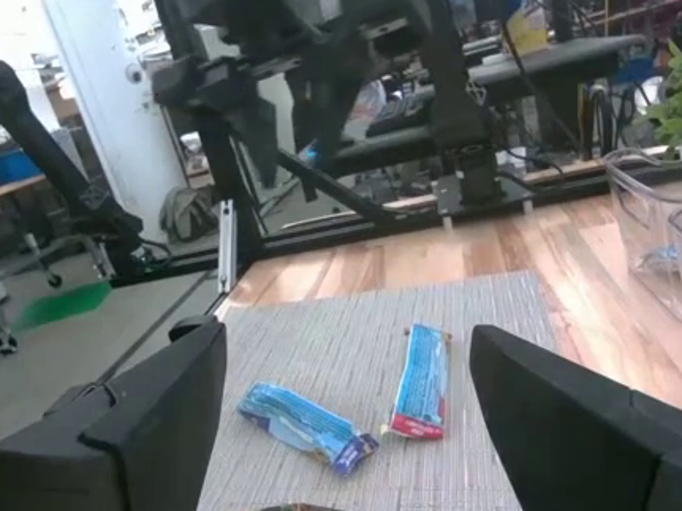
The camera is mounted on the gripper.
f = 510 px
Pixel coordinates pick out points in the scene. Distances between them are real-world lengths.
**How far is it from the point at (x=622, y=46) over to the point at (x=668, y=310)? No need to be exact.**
~86cm.

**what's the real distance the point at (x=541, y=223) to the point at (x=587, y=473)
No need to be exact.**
~62cm.

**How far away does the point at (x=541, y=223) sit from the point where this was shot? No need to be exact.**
~65cm.

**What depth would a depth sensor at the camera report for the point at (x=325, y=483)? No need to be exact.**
~33cm.

